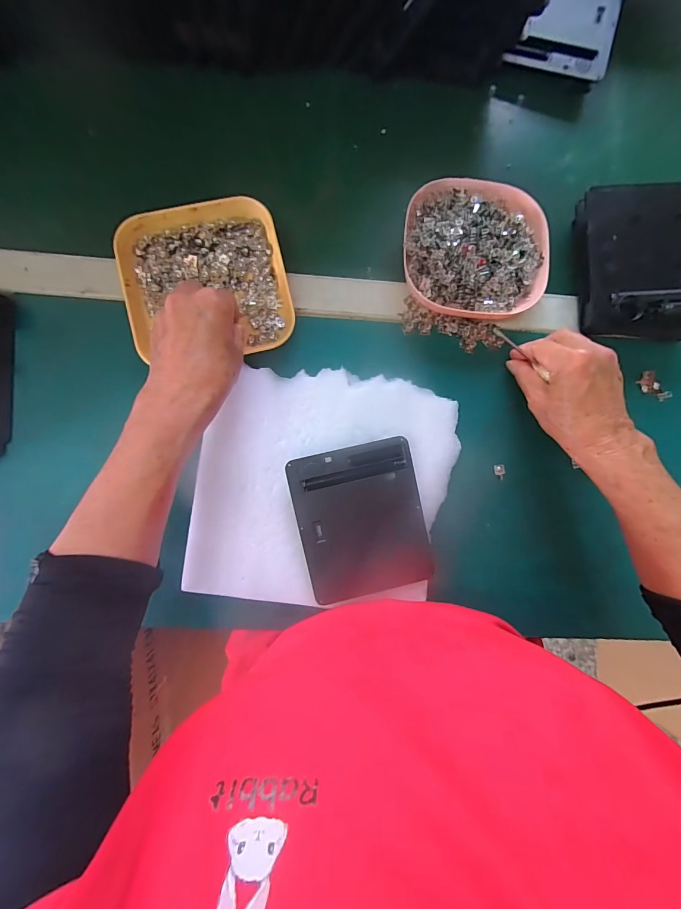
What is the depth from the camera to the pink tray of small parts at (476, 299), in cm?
35.8
